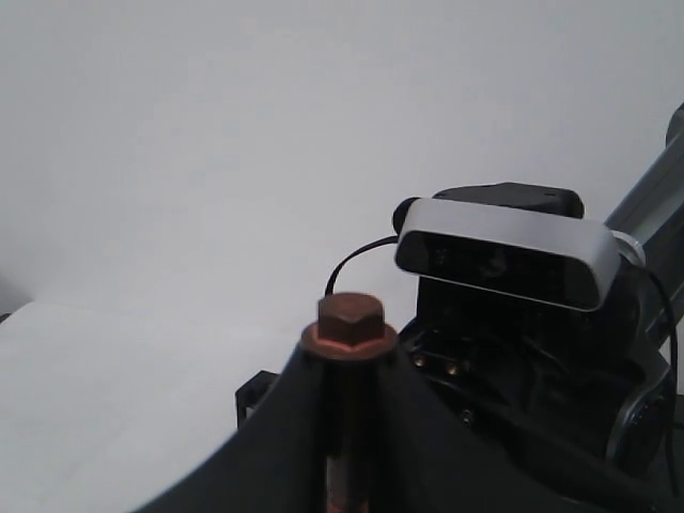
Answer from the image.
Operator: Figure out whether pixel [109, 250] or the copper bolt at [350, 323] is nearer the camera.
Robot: the copper bolt at [350, 323]
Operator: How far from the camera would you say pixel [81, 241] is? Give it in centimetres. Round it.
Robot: 76 centimetres
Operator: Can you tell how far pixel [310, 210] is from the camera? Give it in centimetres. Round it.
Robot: 67 centimetres
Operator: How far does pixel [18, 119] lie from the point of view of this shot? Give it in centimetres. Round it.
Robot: 74 centimetres
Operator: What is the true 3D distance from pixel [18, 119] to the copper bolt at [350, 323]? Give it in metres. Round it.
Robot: 0.80 metres
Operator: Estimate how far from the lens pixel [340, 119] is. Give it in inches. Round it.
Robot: 25 inches
